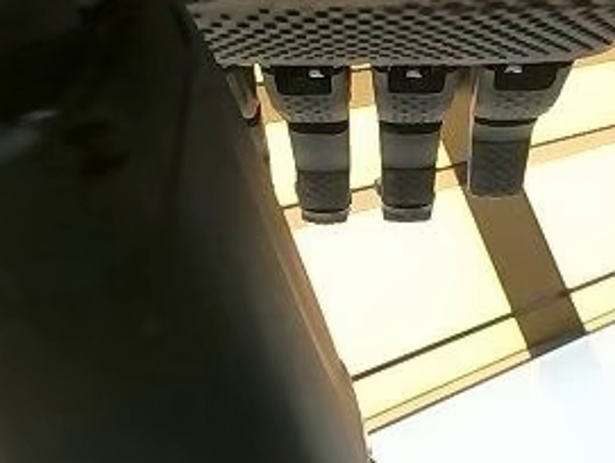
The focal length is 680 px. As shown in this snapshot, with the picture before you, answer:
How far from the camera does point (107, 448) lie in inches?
2.34

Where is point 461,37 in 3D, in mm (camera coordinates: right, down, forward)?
(20, -25, 94)

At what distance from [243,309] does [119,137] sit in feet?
0.061

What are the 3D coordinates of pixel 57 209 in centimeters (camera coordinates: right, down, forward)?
(-1.7, -0.1, 4.9)

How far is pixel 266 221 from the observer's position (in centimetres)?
6.5

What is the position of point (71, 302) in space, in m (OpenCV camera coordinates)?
(-0.018, 0.005, 0.052)

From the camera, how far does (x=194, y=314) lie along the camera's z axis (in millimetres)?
55

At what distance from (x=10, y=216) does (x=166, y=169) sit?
0.037 feet

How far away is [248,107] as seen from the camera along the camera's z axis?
0.136m

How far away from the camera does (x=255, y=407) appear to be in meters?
0.062

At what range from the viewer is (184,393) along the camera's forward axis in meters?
0.058

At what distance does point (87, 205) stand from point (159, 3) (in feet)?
0.059

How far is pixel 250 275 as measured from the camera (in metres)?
0.061

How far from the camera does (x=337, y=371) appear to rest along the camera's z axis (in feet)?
0.265

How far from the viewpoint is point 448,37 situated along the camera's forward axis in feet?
0.309
